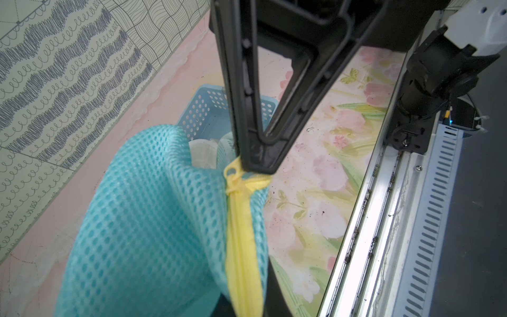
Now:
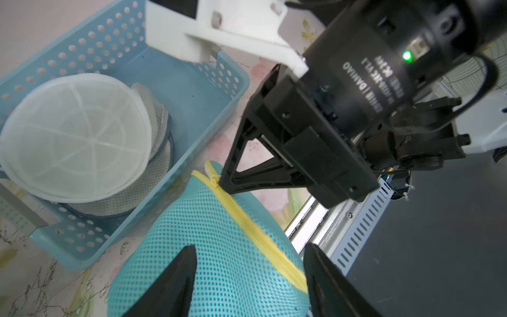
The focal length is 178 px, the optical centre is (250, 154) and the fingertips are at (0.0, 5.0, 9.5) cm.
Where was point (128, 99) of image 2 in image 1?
[210, 147]
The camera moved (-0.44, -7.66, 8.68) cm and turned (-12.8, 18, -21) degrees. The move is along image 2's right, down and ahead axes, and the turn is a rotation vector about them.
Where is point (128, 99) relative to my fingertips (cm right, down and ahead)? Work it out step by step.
In image 1: (210, 147)
Lens distortion: small
Corrected for the turn = (210, 147) rotated by (12.8, -18, 21) degrees = (157, 75)
Disparity in x = 157 - 128 = 29 px
Pixels from centre = 157 - 250 = -93 px
Depth = (focal length · move right - pixels from centre · move ahead) / disparity = (178 · (-0.44) - (-93) · 8.68) / 29 = (-78.32 - (-807.24)) / 29 = 728.92 / 29 = 25.1 cm
Right of the camera ≈ -17.1 cm
Down from the camera ≈ -7.2 cm
From the fingertips = (right, down, depth) - fingertips = (-17.1, -7.2, 25.1) - (0.0, 5.0, 9.5) = (-17.1, -12.2, 15.6) cm
Between the fingers? no
